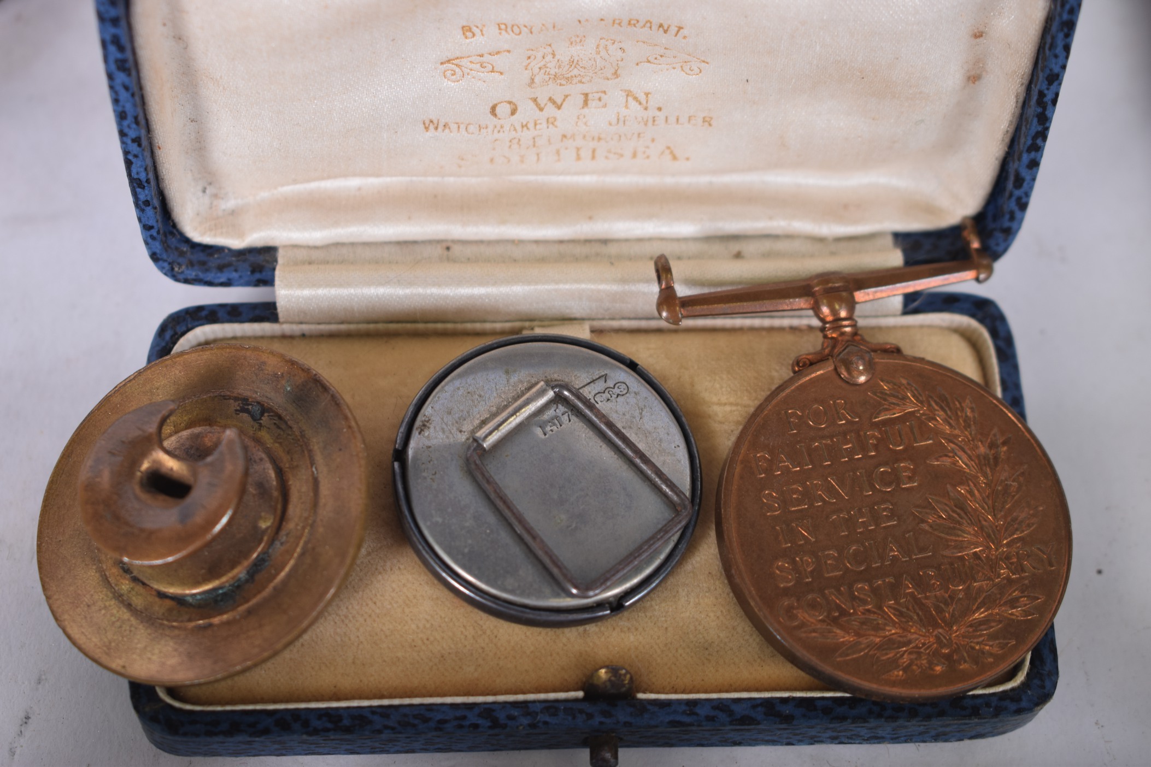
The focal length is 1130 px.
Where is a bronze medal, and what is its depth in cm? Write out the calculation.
Location: (885, 506)
Edge pixels: (782, 285), (972, 689)
Size in the image = sqrt((972 - 782)^2 + (689 - 285)^2) = 446 px
True size ≈ 4.6 cm
Distance = focal length * true size / size in the image = 1130 * 4.6 / 446 = 11.7 cm
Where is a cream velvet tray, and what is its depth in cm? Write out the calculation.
Location: (520, 659)
Edge pixels: (169, 694), (992, 354)
Size in the image = sqrt((992 - 169)^2 + (694 - 354)^2) = 890 px
True size ≈ 9.2 cm
Distance = focal length * true size / size in the image = 1130 * 9.2 / 890 = 11.7 cm
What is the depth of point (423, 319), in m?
0.131
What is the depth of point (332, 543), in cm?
10.5
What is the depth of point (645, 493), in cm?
11.6
